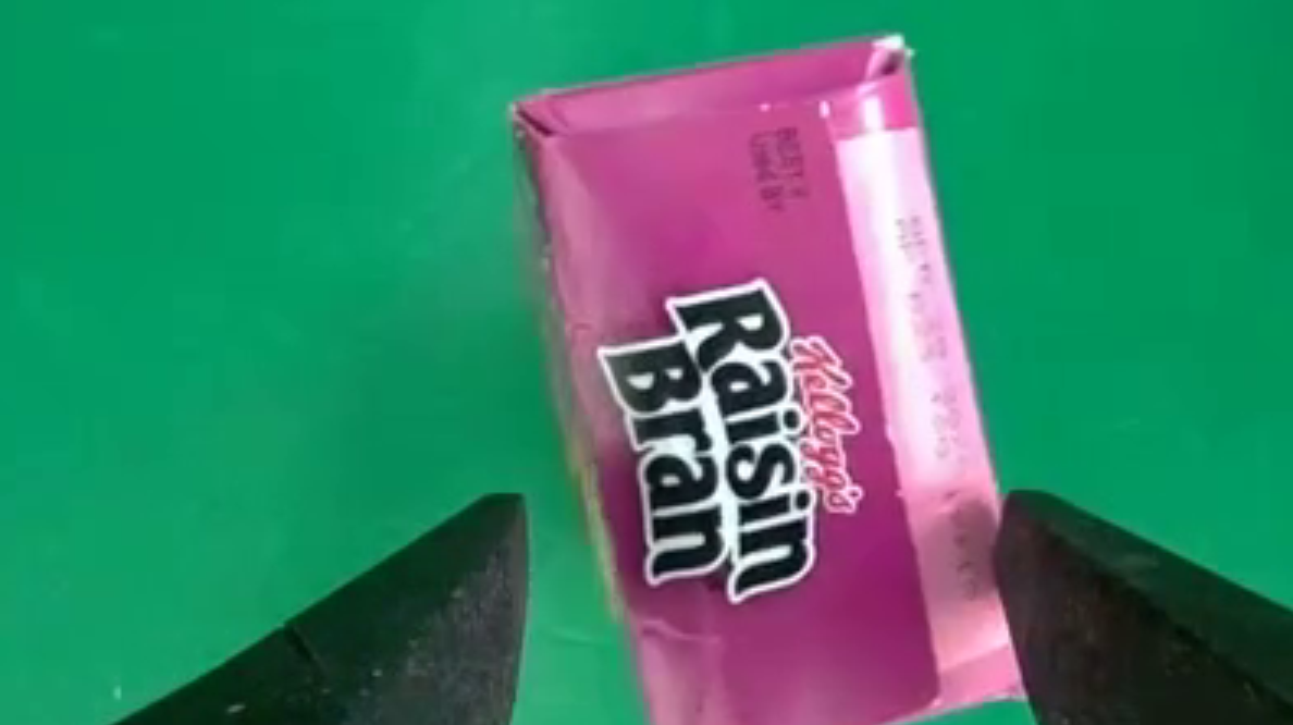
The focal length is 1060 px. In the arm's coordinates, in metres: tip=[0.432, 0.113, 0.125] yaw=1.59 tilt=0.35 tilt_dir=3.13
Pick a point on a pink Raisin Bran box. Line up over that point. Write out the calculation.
Pink Raisin Bran box: at (762, 409)
Spot straight below the gripper: (792, 545)
Error right in the image ~ -0.004 m
Error up in the image ~ 0.014 m
Image right, in the arm's axes = (cos(yaw), sin(yaw)) = (cos(1.59), sin(1.59)) = (-0.019, 1.000)
Image up, in the arm's axes = (-sin(yaw), cos(yaw)) = (-1.000, -0.019)
Move = error right * image right + error up * image up = -0.004 * (-0.019, 1.000) + 0.014 * (-1.000, -0.019) = (-0.014, -0.004) m
New position = tip + move = (0.432, 0.113) + (-0.014, -0.004) = (0.418, 0.109) m
Distance to move = sqrt((-0.014)**2 + (-0.004)**2) = 0.015 m
Lined up before moving (within 0.02 m)? 0.015 < 0.02, so yes
